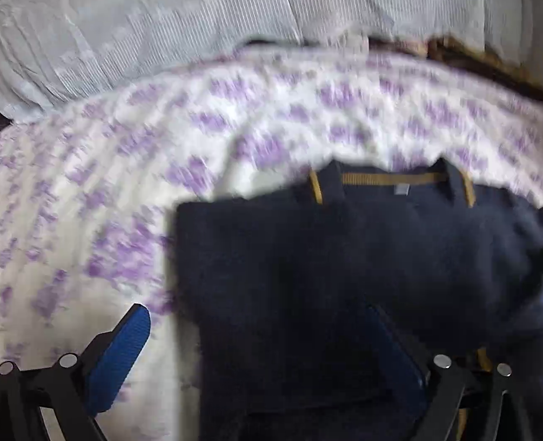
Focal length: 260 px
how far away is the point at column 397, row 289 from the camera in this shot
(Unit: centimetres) Maybe 12.9 centimetres.
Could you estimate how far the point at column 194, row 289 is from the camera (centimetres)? It's about 13.2 centimetres away.
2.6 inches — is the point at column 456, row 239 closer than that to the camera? No.
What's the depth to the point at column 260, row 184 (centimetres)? 21.7 centimetres, roughly.
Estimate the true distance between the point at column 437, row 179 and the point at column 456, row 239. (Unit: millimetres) Straight line: 69 millimetres.
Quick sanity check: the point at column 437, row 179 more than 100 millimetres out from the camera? Yes.
